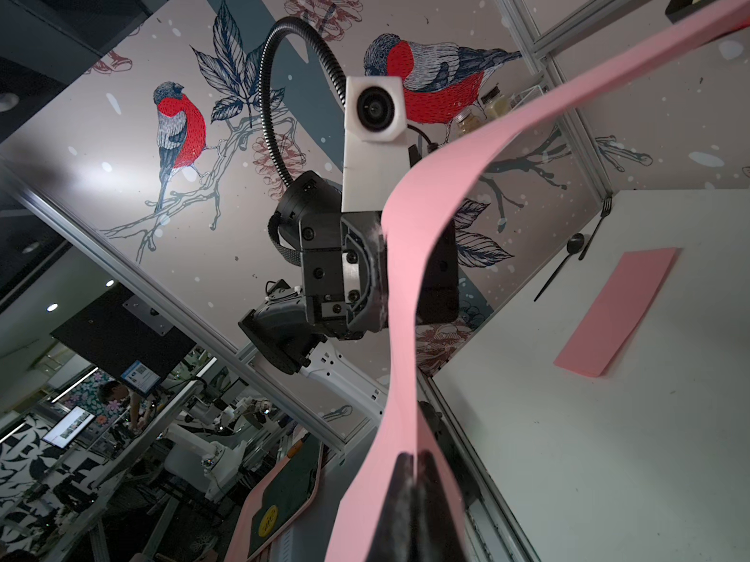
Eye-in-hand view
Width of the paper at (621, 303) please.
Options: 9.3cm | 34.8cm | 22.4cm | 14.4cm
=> 9.3cm
